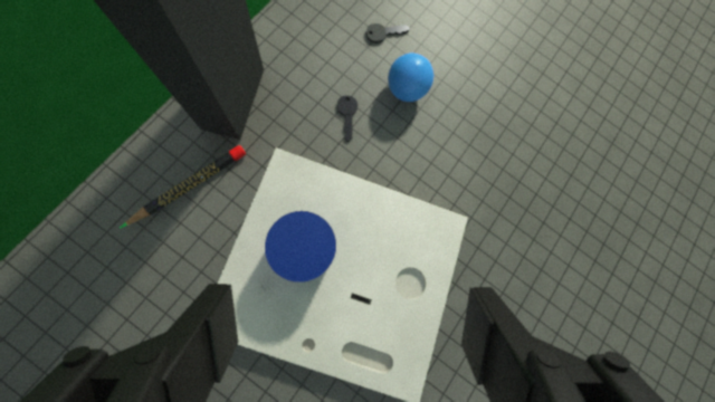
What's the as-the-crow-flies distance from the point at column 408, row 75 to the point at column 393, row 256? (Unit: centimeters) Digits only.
14.8
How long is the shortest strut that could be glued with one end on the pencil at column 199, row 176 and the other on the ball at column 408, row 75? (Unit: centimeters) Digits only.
13.6
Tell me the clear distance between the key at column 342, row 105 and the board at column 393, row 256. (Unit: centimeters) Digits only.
3.1
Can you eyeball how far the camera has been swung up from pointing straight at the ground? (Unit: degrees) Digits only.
14
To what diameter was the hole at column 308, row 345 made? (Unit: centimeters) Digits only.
1.0
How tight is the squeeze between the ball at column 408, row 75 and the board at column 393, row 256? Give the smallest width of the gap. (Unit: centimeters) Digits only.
8.0
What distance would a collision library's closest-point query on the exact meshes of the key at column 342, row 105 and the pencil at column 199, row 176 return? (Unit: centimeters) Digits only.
8.4
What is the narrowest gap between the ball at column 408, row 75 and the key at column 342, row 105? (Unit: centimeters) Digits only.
3.1
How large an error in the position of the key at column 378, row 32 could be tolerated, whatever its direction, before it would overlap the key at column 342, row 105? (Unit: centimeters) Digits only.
6.2
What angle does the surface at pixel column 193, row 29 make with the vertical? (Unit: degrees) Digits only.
0
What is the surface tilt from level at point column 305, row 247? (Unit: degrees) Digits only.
0
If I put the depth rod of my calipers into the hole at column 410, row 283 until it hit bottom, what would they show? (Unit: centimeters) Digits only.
0.4
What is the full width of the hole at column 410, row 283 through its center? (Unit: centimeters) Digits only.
2.5
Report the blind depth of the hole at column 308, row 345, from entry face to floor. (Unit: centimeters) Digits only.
0.5
